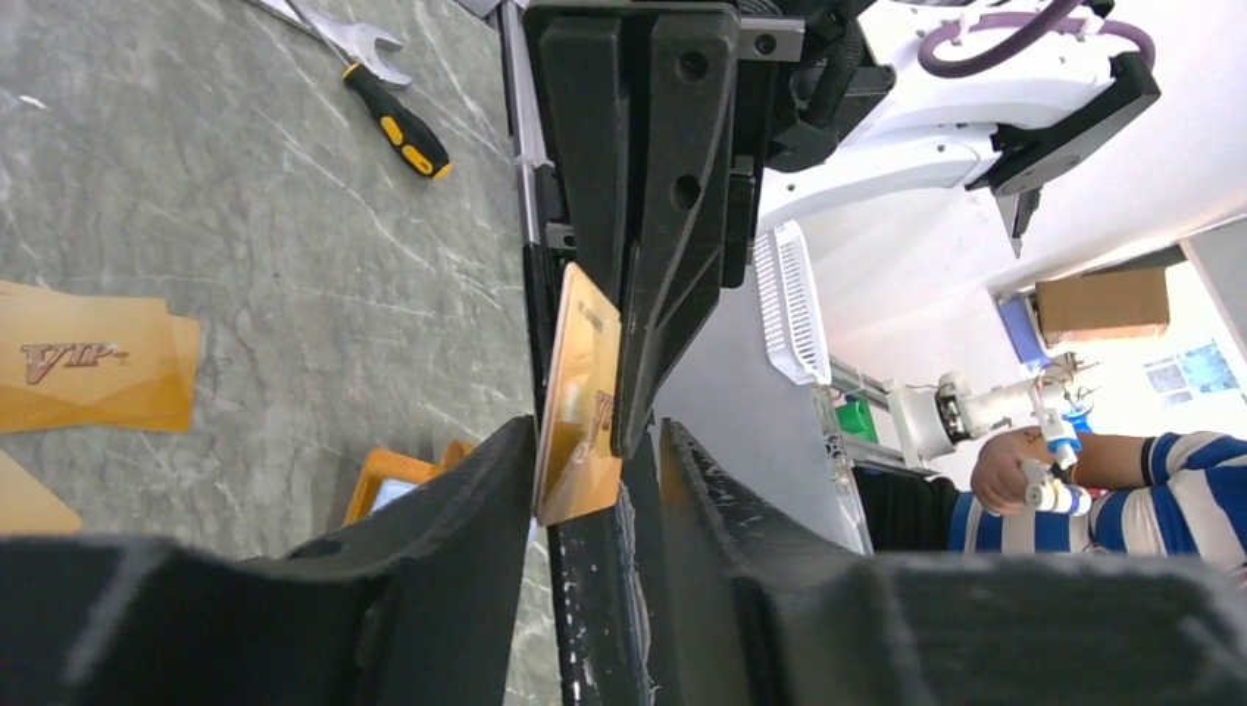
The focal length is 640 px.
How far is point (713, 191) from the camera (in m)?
0.201
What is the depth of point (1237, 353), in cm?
201.0
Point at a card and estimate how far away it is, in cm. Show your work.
Location: (578, 464)
Opposite edges: (574, 516), (595, 285)
Size in pixels = √((595 − 574)² + (516 − 285)²) = 232 px
Actual size ≈ 5.5 cm
Distance = focal length × actual size / size in pixels = 640 × 5.5 / 232 = 15.2 cm
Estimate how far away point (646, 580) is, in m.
0.458
